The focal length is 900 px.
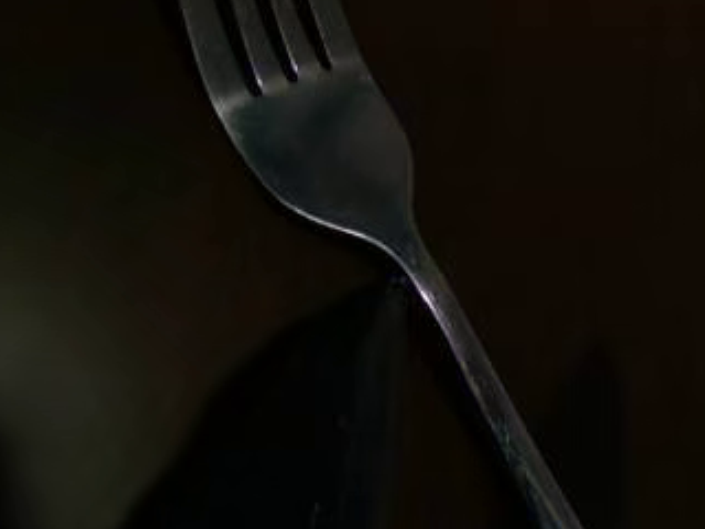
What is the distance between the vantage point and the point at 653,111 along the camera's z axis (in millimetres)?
159

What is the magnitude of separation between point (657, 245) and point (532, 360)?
1.43 inches

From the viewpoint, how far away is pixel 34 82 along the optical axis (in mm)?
117

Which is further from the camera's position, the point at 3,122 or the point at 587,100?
the point at 587,100

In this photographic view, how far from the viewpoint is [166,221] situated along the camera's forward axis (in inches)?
4.66

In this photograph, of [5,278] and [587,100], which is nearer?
[5,278]

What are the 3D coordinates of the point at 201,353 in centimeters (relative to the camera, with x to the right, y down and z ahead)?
(-1.8, 1.1, 11.6)

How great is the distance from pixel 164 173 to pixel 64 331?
0.023 meters

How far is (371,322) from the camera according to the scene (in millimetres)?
96

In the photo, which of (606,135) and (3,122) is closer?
(3,122)

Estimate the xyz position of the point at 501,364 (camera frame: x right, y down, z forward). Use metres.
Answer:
(0.021, 0.014, 0.128)

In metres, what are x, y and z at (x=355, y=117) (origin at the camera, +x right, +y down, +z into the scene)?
(0.001, -0.021, 0.126)

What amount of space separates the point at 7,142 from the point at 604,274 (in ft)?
0.288

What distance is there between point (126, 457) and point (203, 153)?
0.039 m

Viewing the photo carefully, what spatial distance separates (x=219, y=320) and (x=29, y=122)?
0.034m

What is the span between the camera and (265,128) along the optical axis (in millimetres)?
122

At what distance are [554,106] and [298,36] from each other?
0.157 ft

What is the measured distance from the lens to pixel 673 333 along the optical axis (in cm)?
14.3

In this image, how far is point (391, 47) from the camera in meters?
0.138

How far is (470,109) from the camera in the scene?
141 millimetres

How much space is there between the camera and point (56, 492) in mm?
106
